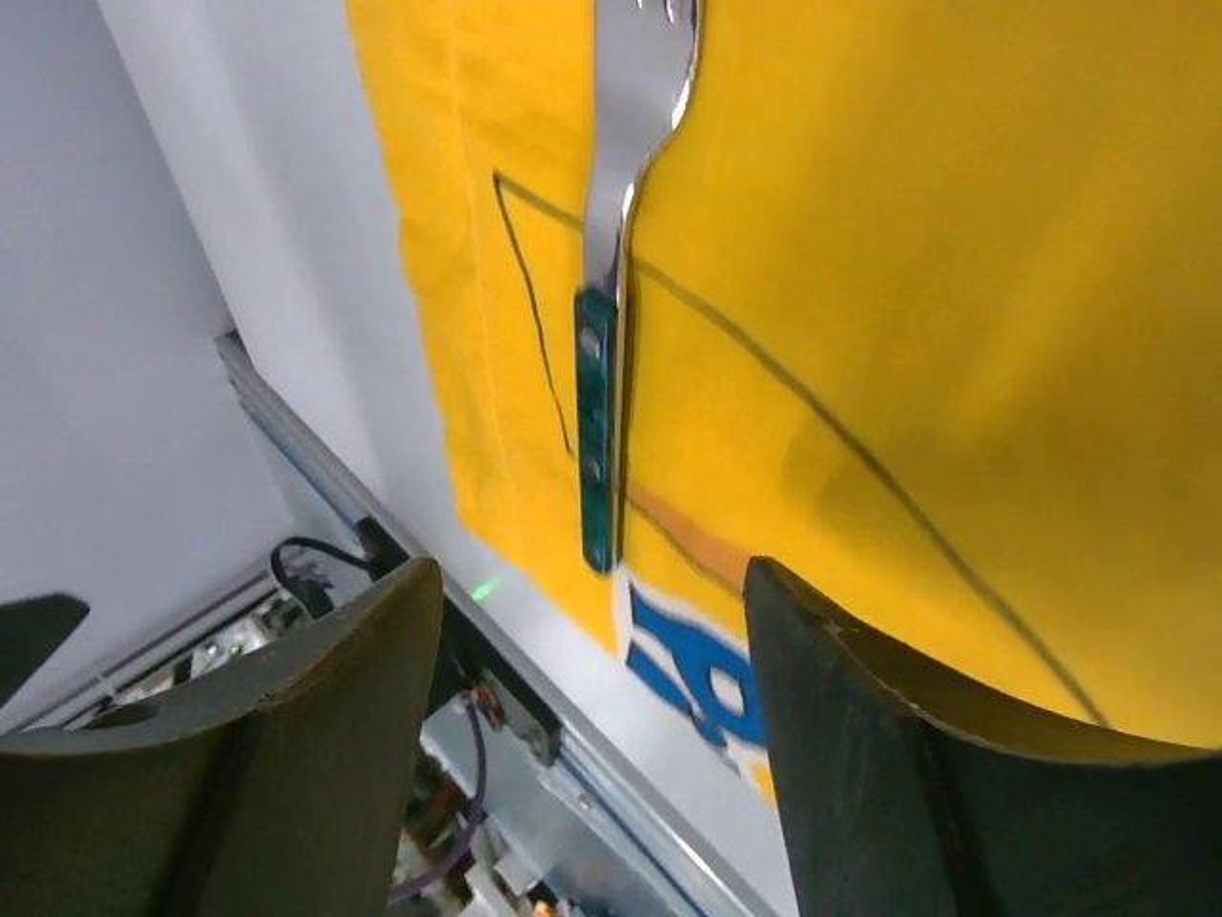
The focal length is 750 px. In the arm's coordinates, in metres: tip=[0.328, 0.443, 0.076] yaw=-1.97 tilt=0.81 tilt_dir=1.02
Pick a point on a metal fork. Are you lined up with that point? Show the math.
Metal fork: pixel (646, 39)
Going straight down, the gripper lands at: (733, 460)
Gap right in the image ~ -0.027 m
Gap up in the image ~ 0.083 m
Image right, in the arm's axes = (cos(yaw), sin(yaw)) = (cos(-1.97), sin(-1.97)) = (-0.389, -0.921)
Image up, in the arm's axes = (-sin(yaw), cos(yaw)) = (0.921, -0.389)
Move = gap right * image right + gap up * image up = -0.027 * (-0.389, -0.921) + 0.083 * (0.921, -0.389) = (0.087, -0.007) m
Target = tip + move = (0.328, 0.443) + (0.087, -0.007) = (0.415, 0.436) m
Distance to move = sqrt(0.087**2 + (-0.007)**2) = 0.087 m
Lined up (within 0.02 m)? 0.087 >= 0.02, so no
